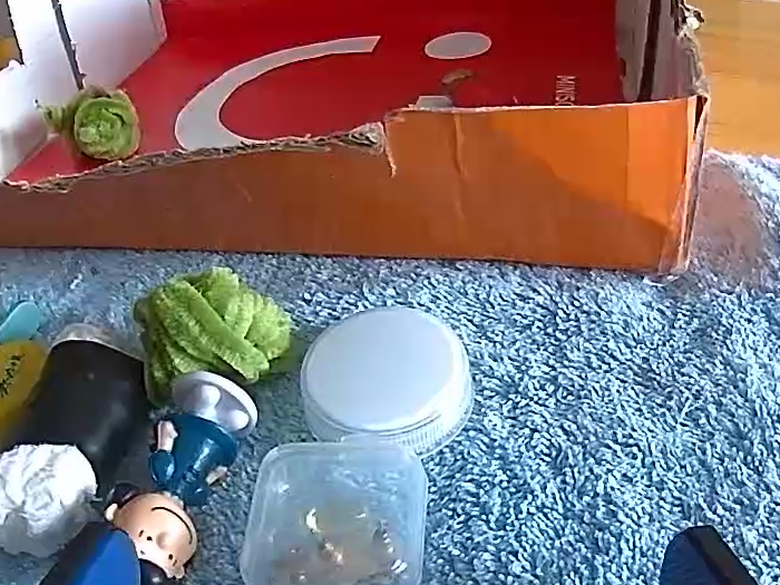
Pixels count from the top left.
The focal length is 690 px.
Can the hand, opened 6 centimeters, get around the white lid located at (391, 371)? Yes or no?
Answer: yes
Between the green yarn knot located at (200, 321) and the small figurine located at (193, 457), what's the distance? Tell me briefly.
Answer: ~3.1 centimeters
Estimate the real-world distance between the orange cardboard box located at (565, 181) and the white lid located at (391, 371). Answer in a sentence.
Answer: That's roughly 6.1 centimeters.
